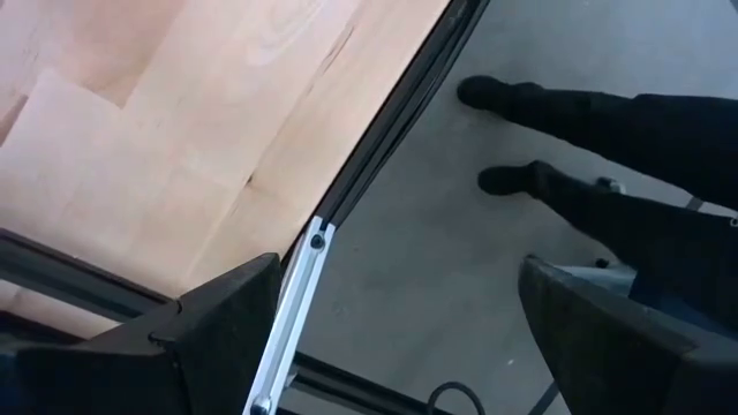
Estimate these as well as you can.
Is it the case that the spot at pixel (x=531, y=120) is closer to the camera than the spot at pixel (x=231, y=152)?
[a] No
[b] Yes
a
Depth to the spot at pixel (x=302, y=318), please.
[a] 5.2 in
[b] 9.8 in
[c] 18.7 in
[d] 35.6 in
b
Which is closer to where the photo was taken from, the spot at pixel (x=600, y=46) or the spot at pixel (x=386, y=72)?
[a] the spot at pixel (x=600, y=46)
[b] the spot at pixel (x=386, y=72)
b
Which is the far one, the spot at pixel (x=99, y=283) or the spot at pixel (x=404, y=323)?
[a] the spot at pixel (x=404, y=323)
[b] the spot at pixel (x=99, y=283)
a
